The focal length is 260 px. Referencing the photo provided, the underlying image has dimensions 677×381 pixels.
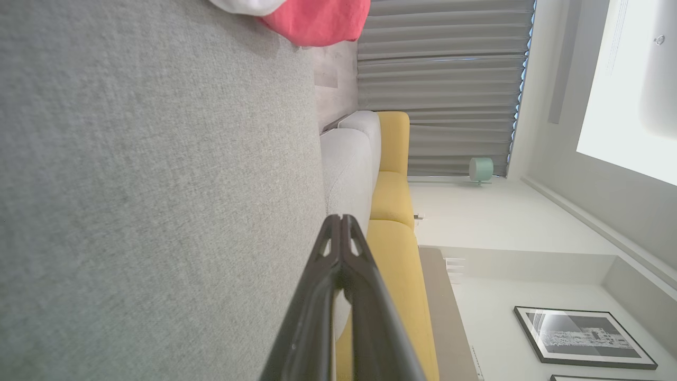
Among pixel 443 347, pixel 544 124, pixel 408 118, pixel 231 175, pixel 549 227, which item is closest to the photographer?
pixel 231 175

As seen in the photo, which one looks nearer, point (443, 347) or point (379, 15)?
point (443, 347)

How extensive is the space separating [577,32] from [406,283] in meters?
3.37

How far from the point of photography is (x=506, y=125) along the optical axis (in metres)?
3.37

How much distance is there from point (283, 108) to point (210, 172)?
0.12 m

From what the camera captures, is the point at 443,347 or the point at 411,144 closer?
the point at 443,347

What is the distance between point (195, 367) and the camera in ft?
0.49

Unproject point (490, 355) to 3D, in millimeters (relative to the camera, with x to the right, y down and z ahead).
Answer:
(866, 874, 1445)

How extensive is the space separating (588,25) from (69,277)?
12.760 ft

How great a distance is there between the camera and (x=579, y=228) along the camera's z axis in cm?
221.8

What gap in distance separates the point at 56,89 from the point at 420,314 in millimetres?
1168

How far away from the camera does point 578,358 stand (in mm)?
1373

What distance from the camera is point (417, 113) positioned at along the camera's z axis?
3505 mm

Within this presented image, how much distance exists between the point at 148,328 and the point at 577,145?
140.35 inches

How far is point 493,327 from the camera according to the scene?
163.5cm

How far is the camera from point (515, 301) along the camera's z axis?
1.82m

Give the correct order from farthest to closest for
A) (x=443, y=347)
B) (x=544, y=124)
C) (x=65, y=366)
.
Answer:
(x=544, y=124), (x=443, y=347), (x=65, y=366)

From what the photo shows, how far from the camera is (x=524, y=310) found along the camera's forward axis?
172.5cm

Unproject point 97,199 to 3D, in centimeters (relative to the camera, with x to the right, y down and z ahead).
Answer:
(-9.3, -0.1, 9.7)

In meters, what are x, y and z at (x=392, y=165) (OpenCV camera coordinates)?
(0.605, -0.413, 2.912)

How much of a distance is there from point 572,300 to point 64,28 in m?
2.58

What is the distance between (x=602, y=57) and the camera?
219.9 centimetres

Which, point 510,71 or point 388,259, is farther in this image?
point 510,71
